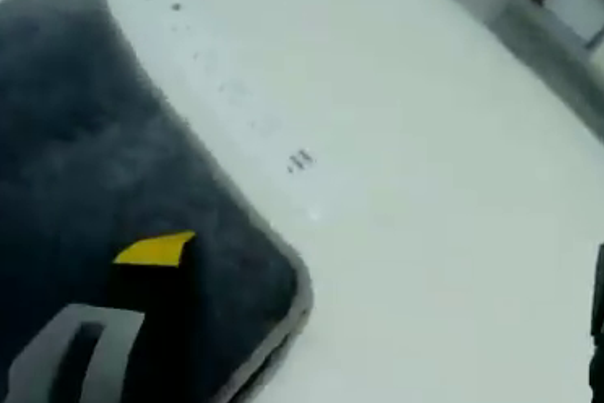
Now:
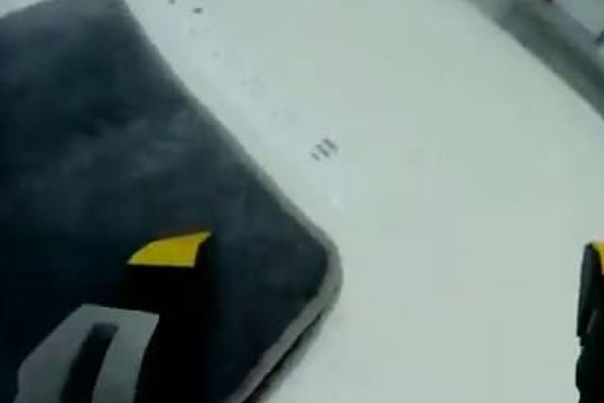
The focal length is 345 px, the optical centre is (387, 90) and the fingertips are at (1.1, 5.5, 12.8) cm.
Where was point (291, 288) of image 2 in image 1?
[261, 307]
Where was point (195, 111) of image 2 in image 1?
[168, 118]
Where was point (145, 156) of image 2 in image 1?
[117, 166]
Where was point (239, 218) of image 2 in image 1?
[212, 232]
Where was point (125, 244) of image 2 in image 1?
[104, 250]
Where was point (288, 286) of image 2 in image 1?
[258, 306]
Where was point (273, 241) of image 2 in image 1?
[245, 256]
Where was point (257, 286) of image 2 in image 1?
[230, 301]
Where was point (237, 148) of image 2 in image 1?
[210, 160]
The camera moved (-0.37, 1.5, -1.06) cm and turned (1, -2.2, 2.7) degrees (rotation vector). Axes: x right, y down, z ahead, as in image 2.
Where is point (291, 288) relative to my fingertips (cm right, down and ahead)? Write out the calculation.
Same point in image 1: (261, 307)
Lens distortion: too large to triangulate
Depth by eye ≈ 16.9 cm
Right of the camera ≈ -5.6 cm
Down from the camera ≈ 11.4 cm
From the fingertips = (right, down, depth) - fingertips = (-5.6, 11.4, 16.9) - (1.1, 5.5, 12.8) = (-6.7, 5.9, 4.1) cm
Would the fingertips close on that exact spot? no
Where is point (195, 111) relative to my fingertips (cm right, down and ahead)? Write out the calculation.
Same point in image 1: (168, 118)
Lens distortion: too large to triangulate
Depth by eye ≈ 22.4 cm
Right of the camera ≈ -14.1 cm
Down from the camera ≈ 1.5 cm
From the fingertips = (right, down, depth) - fingertips = (-14.1, 1.5, 22.4) - (1.1, 5.5, 12.8) = (-15.2, -4.0, 9.6) cm
Would the fingertips close on that exact spot? no
